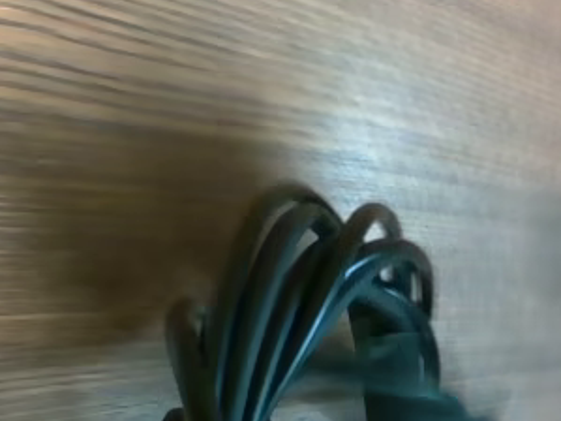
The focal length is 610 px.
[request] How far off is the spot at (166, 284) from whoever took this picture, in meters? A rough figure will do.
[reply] roughly 0.15 meters
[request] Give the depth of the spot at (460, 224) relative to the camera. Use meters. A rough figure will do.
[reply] roughly 0.22 meters
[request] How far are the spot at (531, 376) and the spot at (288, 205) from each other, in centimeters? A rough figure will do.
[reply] roughly 16 centimeters
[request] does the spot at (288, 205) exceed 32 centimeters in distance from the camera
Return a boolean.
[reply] false
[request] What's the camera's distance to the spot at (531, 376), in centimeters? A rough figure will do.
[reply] roughly 27 centimeters
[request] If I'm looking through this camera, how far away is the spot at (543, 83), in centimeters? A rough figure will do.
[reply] roughly 24 centimeters
